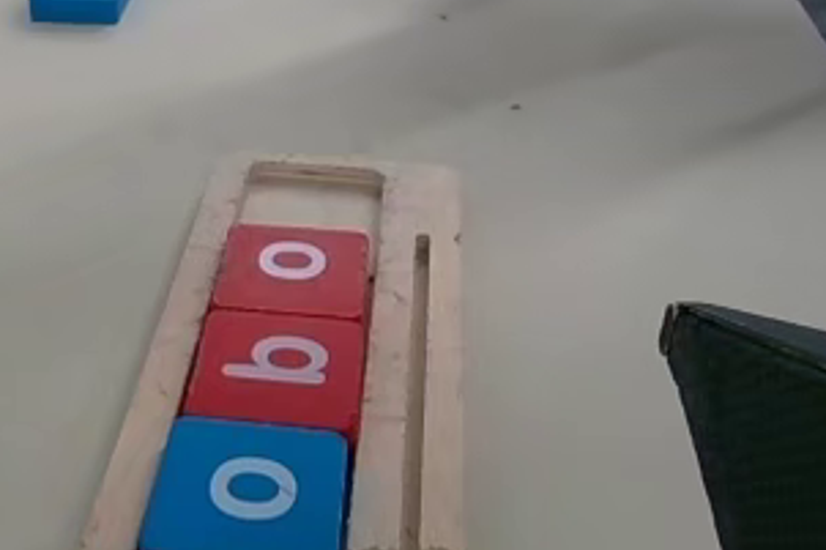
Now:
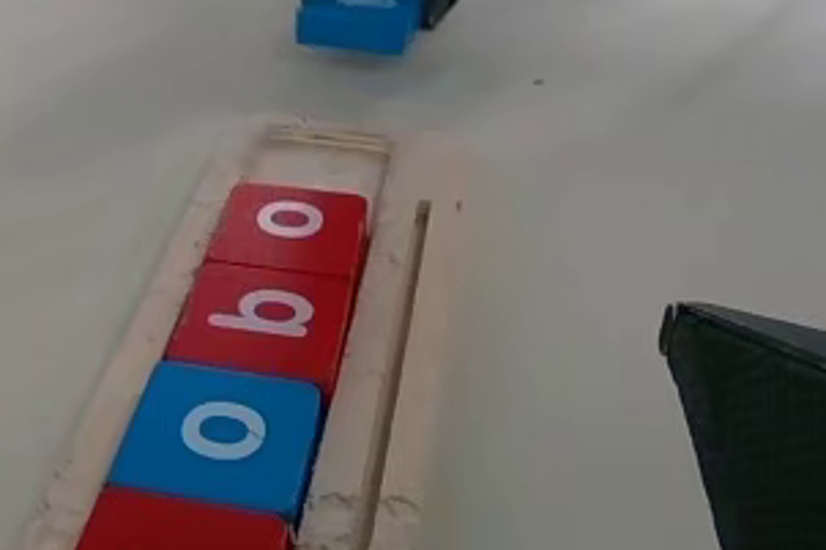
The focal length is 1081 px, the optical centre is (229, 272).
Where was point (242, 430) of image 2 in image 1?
[272, 487]
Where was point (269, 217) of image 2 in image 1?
[270, 259]
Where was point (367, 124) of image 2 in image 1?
[350, 156]
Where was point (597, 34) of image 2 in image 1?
[566, 56]
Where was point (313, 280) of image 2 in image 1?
[323, 323]
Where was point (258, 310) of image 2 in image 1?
[272, 358]
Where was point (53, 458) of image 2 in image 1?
[71, 525]
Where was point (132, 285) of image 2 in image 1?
[132, 336]
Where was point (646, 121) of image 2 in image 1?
[624, 143]
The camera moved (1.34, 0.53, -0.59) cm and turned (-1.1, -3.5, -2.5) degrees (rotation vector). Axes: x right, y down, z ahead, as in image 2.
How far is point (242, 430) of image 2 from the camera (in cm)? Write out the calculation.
Match in image 1: (272, 487)
Lens distortion: small
With the camera's turn undone = (272, 487) rotated by (1.1, 3.5, 2.5) degrees = (329, 469)
Shift in x = 329 - 242 = 87 px
Pixels from centre = 329 - 229 = 100 px
Depth = (focal length * move right - pixels from centre * move ahead) / shift = (1081 * 1.34 - 100 * (-0.59)) / 87 = (1448.54 - (-59)) / 87 = 1507.54 / 87 = 17.3 cm
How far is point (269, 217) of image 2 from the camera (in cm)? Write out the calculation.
Match in image 1: (270, 259)
Lens distortion: small
With the camera's turn undone = (270, 259) rotated by (1.1, 3.5, 2.5) degrees = (337, 241)
Shift in x = 337 - 269 = 68 px
Pixels from centre = 337 - 229 = 108 px
Depth = (focal length * move right - pixels from centre * move ahead) / shift = (1081 * 1.34 - 108 * (-0.59)) / 68 = (1448.54 - (-63.72)) / 68 = 1512.26 / 68 = 22.2 cm
